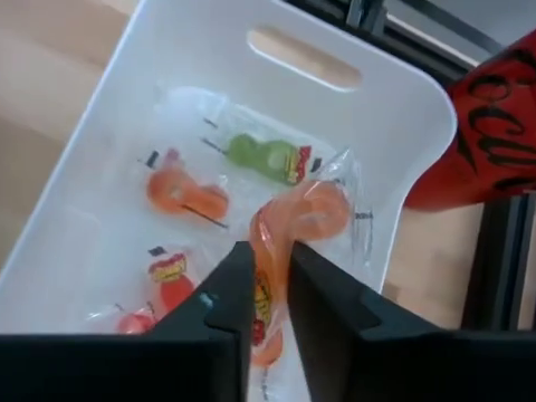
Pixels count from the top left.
Q1. What translation of the gripper, in its own frame, lands the fingertips on the white plastic tray seen at (183, 49)?
A. 4 centimetres to the left; 6 centimetres down; 10 centimetres forward
B. 4 centimetres to the right; 6 centimetres up; 10 centimetres forward
C. 4 centimetres to the right; 6 centimetres down; 10 centimetres forward
D. 4 centimetres to the left; 6 centimetres up; 10 centimetres forward
A1. D

